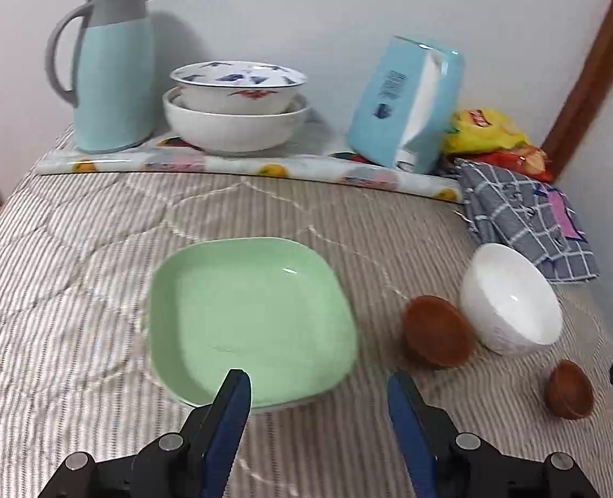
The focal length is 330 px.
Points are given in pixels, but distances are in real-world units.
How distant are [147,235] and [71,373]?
0.505ft

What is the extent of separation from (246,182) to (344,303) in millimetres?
219

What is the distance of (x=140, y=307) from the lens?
9.87 inches

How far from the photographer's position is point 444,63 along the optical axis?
331 millimetres

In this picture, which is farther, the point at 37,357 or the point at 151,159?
the point at 151,159

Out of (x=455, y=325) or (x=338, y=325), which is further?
(x=455, y=325)

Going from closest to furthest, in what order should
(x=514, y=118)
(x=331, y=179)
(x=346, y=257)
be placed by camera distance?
(x=346, y=257) < (x=331, y=179) < (x=514, y=118)

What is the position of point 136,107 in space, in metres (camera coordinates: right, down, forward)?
(-0.228, -0.198, 0.379)

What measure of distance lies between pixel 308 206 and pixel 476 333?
226 millimetres

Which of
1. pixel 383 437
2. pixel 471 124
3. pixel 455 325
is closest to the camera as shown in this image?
pixel 383 437

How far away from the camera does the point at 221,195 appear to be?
36.7 cm

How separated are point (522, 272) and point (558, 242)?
7.67 inches

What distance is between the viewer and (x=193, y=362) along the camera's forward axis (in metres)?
0.213

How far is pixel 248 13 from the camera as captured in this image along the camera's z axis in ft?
1.351

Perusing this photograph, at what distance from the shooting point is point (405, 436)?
3.22 inches

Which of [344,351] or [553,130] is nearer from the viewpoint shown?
[344,351]

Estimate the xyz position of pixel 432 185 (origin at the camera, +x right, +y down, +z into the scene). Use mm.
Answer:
(173, -92, 436)

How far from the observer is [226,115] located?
33.6 centimetres

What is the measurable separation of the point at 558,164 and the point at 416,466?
815mm

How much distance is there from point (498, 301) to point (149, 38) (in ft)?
1.767

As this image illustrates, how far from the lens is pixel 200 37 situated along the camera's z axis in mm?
426

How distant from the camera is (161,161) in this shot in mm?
368

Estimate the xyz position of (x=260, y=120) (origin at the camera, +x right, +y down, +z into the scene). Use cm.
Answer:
(-5.2, -14.5, 35.2)
